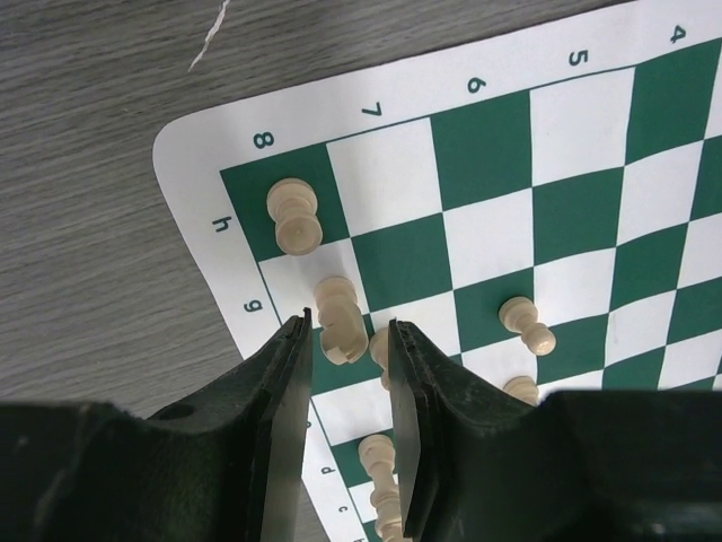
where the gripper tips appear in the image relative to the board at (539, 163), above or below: below
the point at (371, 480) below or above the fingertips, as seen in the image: below
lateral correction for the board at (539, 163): right
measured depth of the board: 17 cm
